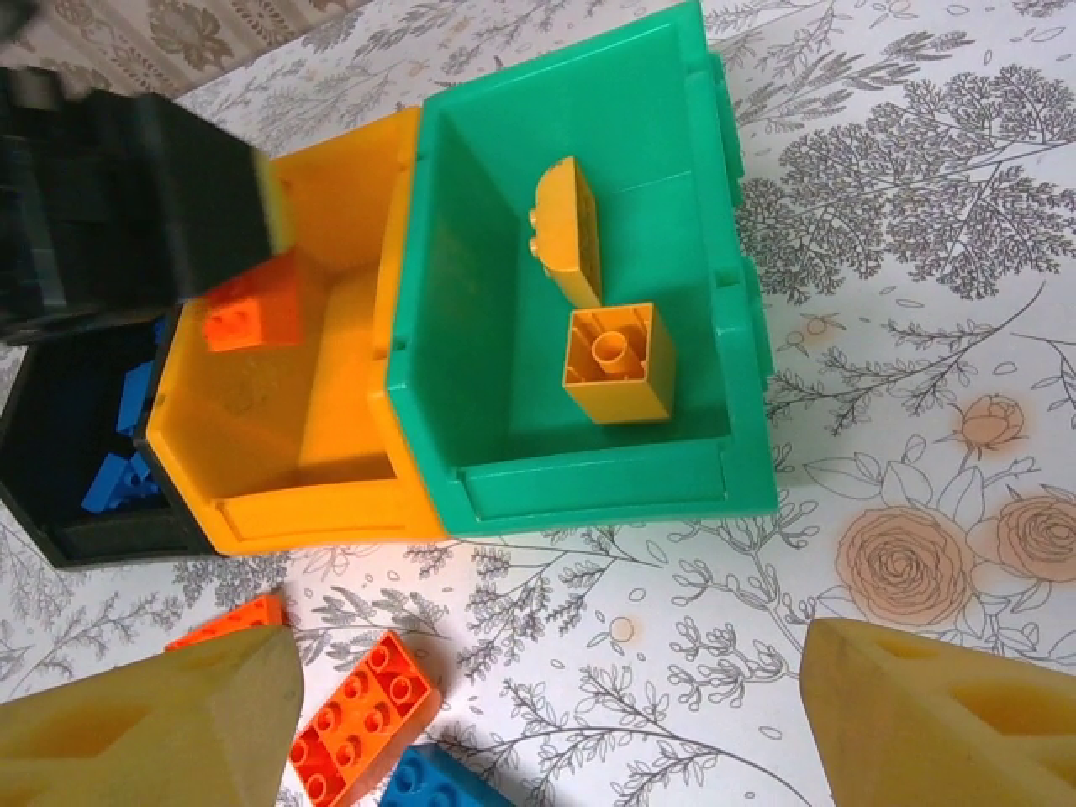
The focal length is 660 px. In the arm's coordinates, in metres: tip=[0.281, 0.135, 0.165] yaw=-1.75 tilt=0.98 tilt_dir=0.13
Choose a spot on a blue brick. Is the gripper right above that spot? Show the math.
Blue brick: at (427, 777)
Going straight down, the gripper lands at: (743, 697)
Gap right in the picture ≈ -0.109 m
Gap up in the picture ≈ -0.022 m
Picture right, in the arm's axes = (cos(yaw), sin(yaw)) = (cos(-1.75), sin(-1.75)) = (-0.178, -0.984)
Picture up, in the arm's axes = (-sin(yaw), cos(yaw)) = (0.984, -0.178)
Move = gap right × picture right + gap up × picture up = -0.109 × (-0.178, -0.984) + (-0.022) × (0.984, -0.178) = (-0.002, 0.111) m
Goal = tip + move = (0.281, 0.135) + (-0.002, 0.111) = (0.279, 0.246) m
Distance to move = √((-0.002)² + 0.111²) = 0.111 m
Lined up (within 0.02 m)? 0.111 ≥ 0.02, so no
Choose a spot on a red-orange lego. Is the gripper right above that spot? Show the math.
Red-orange lego: at (387, 701)
Going straight down, the gripper lands at: (743, 697)
Gap right in the picture ≈ -0.129 m
Gap up in the picture ≈ 0.003 m
Picture right, in the arm's axes = (cos(yaw), sin(yaw)) = (cos(-1.75), sin(-1.75)) = (-0.178, -0.984)
Picture up, in the arm's axes = (-sin(yaw), cos(yaw)) = (0.984, -0.178)
Move = gap right × picture right + gap up × picture up = -0.129 × (-0.178, -0.984) + 0.003 × (0.984, -0.178) = (0.026, 0.126) m
Goal = tip + move = (0.281, 0.135) + (0.026, 0.126) = (0.307, 0.261) m
Distance to move = √(0.026² + 0.126²) = 0.129 m
Lined up (within 0.02 m)? 0.129 ≥ 0.02, so no
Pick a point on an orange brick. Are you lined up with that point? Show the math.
Orange brick: at (256, 311)
Going straight down, the gripper lands at: (743, 697)
Gap right in the picture ≈ -0.129 m
Gap up in the picture ≈ 0.125 m
Picture right, in the arm's axes = (cos(yaw), sin(yaw)) = (cos(-1.75), sin(-1.75)) = (-0.178, -0.984)
Picture up, in the arm's axes = (-sin(yaw), cos(yaw)) = (0.984, -0.178)
Move = gap right × picture right + gap up × picture up = -0.129 × (-0.178, -0.984) + 0.125 × (0.984, -0.178) = (0.146, 0.105) m
Goal = tip + move = (0.281, 0.135) + (0.146, 0.105) = (0.427, 0.240) m
Distance to move = √(0.146² + 0.105²) = 0.180 m
Lined up (within 0.02 m)? 0.180 ≥ 0.02, so no
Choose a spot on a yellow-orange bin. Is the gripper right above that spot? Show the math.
Yellow-orange bin: at (278, 441)
Going straight down, the gripper lands at: (743, 697)
Gap right in the picture ≈ -0.202 m
Gap up in the picture ≈ 0.124 m
Picture right, in the arm's axes = (cos(yaw), sin(yaw)) = (cos(-1.75), sin(-1.75)) = (-0.178, -0.984)
Picture up, in the arm's axes = (-sin(yaw), cos(yaw)) = (0.984, -0.178)
Move = gap right × picture right + gap up × picture up = -0.202 × (-0.178, -0.984) + 0.124 × (0.984, -0.178) = (0.158, 0.177) m
Goal = tip + move = (0.281, 0.135) + (0.158, 0.177) = (0.439, 0.312) m
Distance to move = √(0.158² + 0.177²) = 0.237 m
Lined up (within 0.02 m)? 0.237 ≥ 0.02, so no
